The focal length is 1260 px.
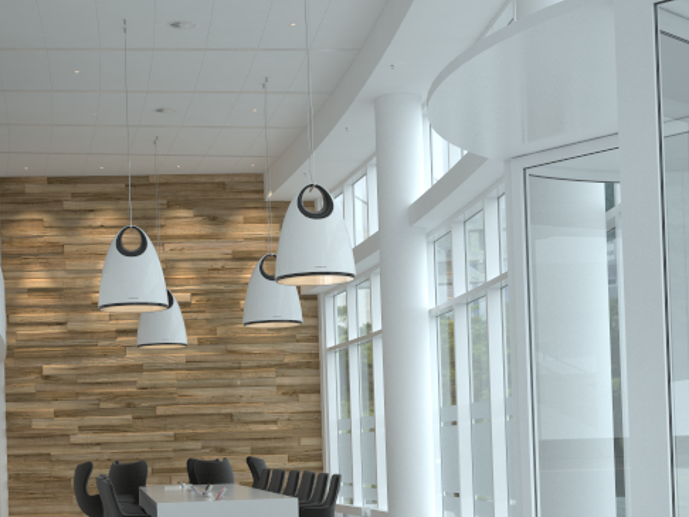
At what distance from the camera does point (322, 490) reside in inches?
564

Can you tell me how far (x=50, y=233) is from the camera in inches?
957

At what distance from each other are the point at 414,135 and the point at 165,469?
30.8ft

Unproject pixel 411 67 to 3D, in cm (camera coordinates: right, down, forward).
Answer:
(85, -244, 1685)

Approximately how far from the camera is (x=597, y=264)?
7.99 m

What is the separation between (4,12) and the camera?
1561 centimetres

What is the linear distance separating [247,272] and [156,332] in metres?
4.02

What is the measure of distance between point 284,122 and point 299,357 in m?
5.34

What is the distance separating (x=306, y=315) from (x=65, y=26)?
993 centimetres

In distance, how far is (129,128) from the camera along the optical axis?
2128 cm

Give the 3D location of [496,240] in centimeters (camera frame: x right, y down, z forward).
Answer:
(182, -20, 1549)

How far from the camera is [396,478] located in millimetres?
17283

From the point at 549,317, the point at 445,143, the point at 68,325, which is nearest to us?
the point at 549,317

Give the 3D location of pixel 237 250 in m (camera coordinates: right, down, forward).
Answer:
(-2.10, -0.16, 24.83)

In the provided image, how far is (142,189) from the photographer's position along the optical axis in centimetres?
2476

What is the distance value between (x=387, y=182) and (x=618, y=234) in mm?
10070

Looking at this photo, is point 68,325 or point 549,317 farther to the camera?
point 68,325

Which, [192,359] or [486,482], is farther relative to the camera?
[192,359]

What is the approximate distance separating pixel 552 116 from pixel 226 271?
58.0 ft

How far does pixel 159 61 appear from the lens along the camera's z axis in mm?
17845

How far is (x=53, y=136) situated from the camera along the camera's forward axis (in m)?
21.6

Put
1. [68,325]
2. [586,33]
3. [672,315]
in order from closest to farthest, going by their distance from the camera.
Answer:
[672,315] < [586,33] < [68,325]
